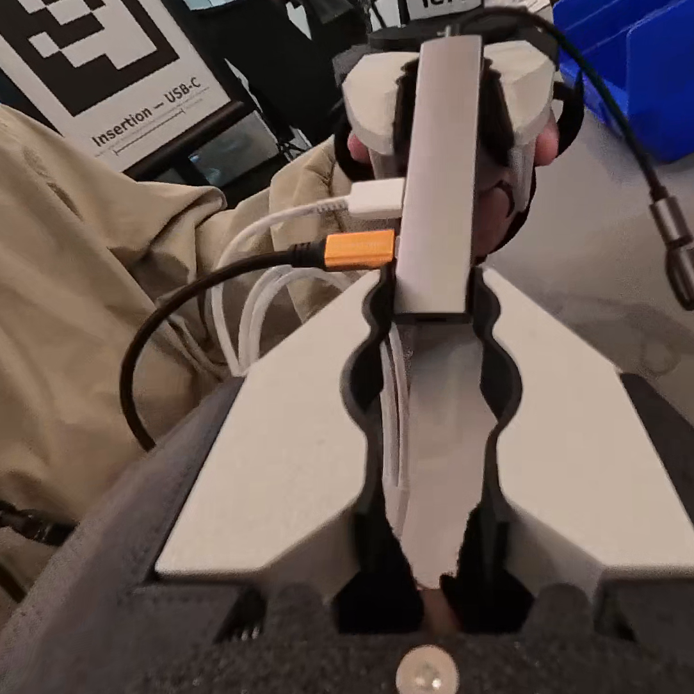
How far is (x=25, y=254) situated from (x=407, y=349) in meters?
0.26

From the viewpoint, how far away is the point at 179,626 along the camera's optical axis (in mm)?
63

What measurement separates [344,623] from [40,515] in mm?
207

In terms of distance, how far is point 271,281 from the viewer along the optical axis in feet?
0.62

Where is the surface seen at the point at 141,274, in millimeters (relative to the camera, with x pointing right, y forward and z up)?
(-160, 456, 61)

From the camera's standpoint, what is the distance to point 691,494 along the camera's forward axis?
0.214ft

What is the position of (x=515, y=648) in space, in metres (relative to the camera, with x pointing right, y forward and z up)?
(0.017, 0.051, -0.030)

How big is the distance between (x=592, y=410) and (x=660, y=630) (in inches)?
1.38

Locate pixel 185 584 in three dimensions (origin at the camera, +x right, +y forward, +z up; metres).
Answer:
(-0.018, 0.068, -0.028)

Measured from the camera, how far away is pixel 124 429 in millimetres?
376

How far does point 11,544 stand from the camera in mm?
314

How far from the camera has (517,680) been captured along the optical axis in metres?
0.05

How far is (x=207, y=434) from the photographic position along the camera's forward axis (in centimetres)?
8.8

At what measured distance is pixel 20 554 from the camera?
316 millimetres

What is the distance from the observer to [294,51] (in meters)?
1.47
